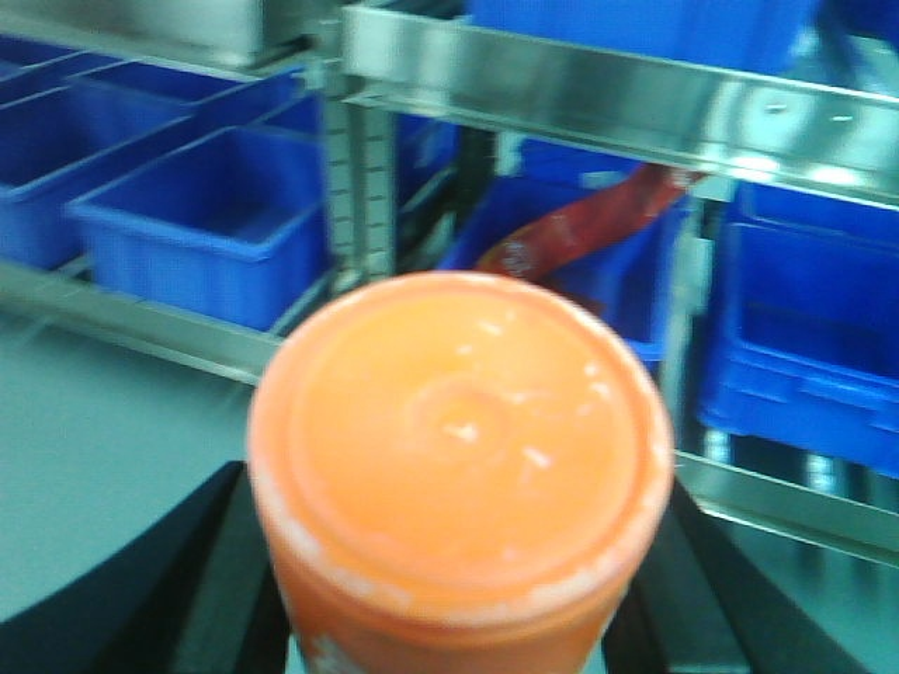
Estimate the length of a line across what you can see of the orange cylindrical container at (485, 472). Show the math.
Actual span ≈ 5.0 cm
Endpoints: (249, 472), (672, 472)
Apparent span = 672 - 249 = 423 px
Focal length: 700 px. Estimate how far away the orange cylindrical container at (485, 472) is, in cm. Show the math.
Depth = focal length × actual span / apparent span = 700 × 5.0 / 423 = 8.3 cm
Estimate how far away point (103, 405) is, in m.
1.324
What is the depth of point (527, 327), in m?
0.095
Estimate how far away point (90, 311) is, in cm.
128.5
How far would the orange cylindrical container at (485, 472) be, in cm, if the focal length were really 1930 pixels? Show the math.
Depth = focal length × actual span / apparent span = 1930 × 5.0 / 423 = 22.8 cm
